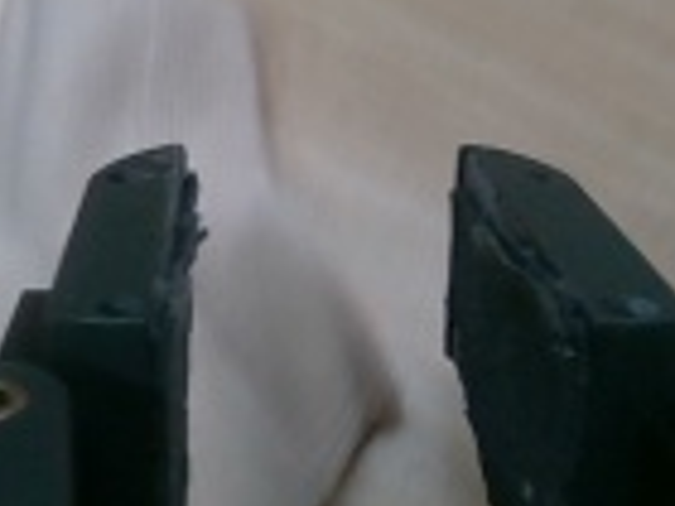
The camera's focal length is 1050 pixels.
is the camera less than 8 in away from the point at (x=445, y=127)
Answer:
yes
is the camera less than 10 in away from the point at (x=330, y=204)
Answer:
yes
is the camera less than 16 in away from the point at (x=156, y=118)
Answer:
yes
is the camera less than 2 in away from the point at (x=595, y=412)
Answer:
no
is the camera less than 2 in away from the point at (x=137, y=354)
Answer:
no
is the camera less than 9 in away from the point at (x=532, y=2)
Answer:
yes
